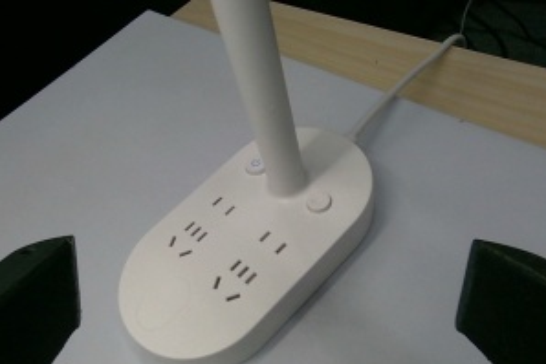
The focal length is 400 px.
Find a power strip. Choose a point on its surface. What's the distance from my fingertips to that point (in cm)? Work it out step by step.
Where the fingertips would meet: pixel (258, 242), depth ≈ 11.2 cm
Power strip: pixel (242, 251), depth ≈ 22.9 cm
Ahead = object depth − fingertip depth = 22.9 − 11.2 = 11.7 cm
Right of the fingertips ≈ 0.0 cm
Down from the fingertips ≈ 1.2 cm
Total distance = √(ahead² + right² + down²) = √(11.7² + 0.0² + 1.2²) = 11.8 cm
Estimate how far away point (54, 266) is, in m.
0.08
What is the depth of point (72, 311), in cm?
8.8
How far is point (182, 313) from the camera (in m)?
0.22
